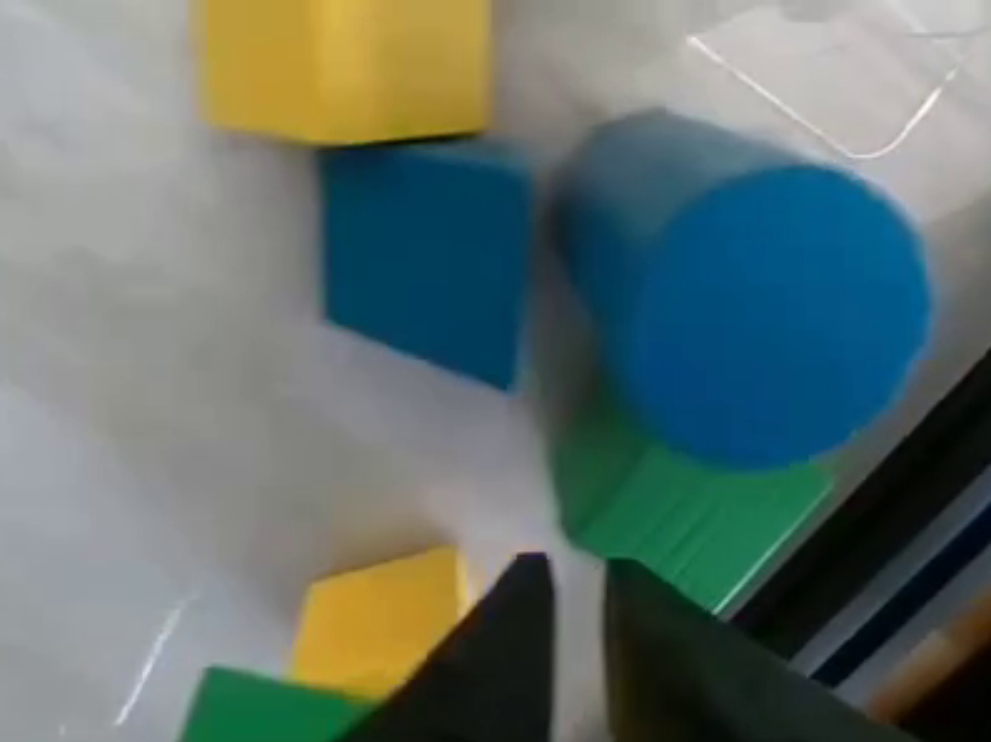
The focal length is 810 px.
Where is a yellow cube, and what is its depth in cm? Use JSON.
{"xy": [345, 63], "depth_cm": 10.3}
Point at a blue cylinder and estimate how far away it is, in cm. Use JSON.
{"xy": [745, 286], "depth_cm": 8.4}
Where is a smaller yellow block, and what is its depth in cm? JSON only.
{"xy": [378, 615], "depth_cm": 14.2}
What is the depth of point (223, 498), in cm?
16.5
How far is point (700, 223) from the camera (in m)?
0.081
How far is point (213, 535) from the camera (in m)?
0.170
